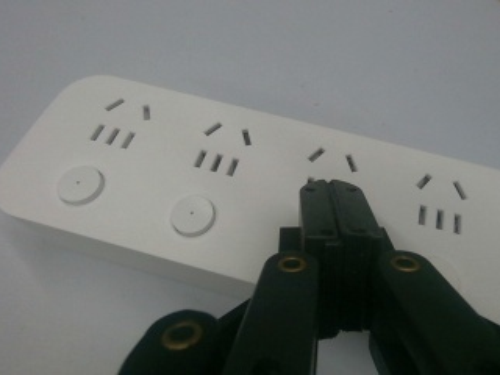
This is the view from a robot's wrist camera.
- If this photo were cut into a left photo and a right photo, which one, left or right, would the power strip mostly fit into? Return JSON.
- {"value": "left"}
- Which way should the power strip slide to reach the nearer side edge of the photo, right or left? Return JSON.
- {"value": "left"}
